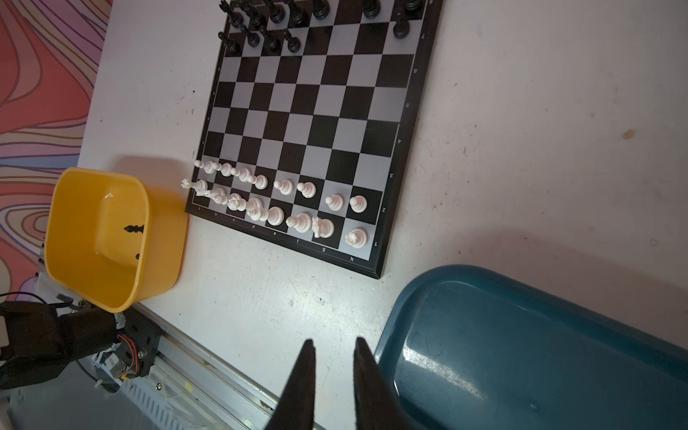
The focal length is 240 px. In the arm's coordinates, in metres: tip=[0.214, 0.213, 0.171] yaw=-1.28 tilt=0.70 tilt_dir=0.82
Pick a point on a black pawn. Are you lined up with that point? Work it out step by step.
Black pawn: pixel (292, 41)
Where the gripper would land if lowered vertically: (390, 286)
Gap right in the image ≈ -0.098 m
Gap up in the image ≈ 0.259 m
Image right, in the arm's axes = (cos(yaw), sin(yaw)) = (cos(-1.28), sin(-1.28)) = (0.287, -0.958)
Image up, in the arm's axes = (-sin(yaw), cos(yaw)) = (0.958, 0.287)
Move = gap right * image right + gap up * image up = -0.098 * (0.287, -0.958) + 0.259 * (0.958, 0.287) = (0.220, 0.168) m
Goal = tip + move = (0.214, 0.213) + (0.220, 0.168) = (0.434, 0.381) m
Length of the move = sqrt(0.220^2 + 0.168^2) = 0.277 m
Lined up (within 0.02 m)? 0.277 >= 0.02, so no
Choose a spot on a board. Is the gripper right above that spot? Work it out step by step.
Board: pixel (311, 115)
Where the gripper would land if lowered vertically: (390, 286)
Gap right in the image ≈ -0.078 m
Gap up in the image ≈ 0.175 m
Image right, in the arm's axes = (cos(yaw), sin(yaw)) = (cos(-1.28), sin(-1.28)) = (0.287, -0.958)
Image up, in the arm's axes = (-sin(yaw), cos(yaw)) = (0.958, 0.287)
Move = gap right * image right + gap up * image up = -0.078 * (0.287, -0.958) + 0.175 * (0.958, 0.287) = (0.145, 0.125) m
Goal = tip + move = (0.214, 0.213) + (0.145, 0.125) = (0.359, 0.338) m
Length of the move = sqrt(0.145^2 + 0.125^2) = 0.191 m
Lined up (within 0.02 m)? 0.191 >= 0.02, so no
